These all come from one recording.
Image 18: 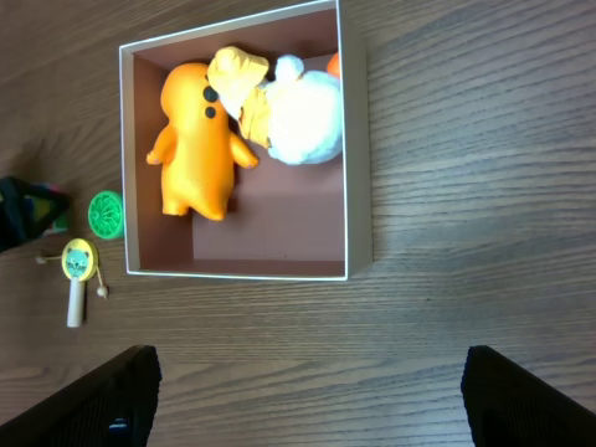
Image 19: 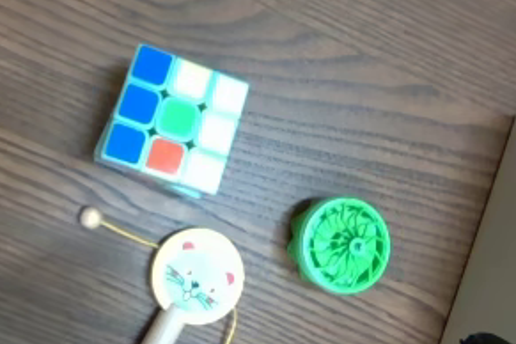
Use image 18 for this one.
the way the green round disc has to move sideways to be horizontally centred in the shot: right.
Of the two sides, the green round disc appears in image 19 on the right.
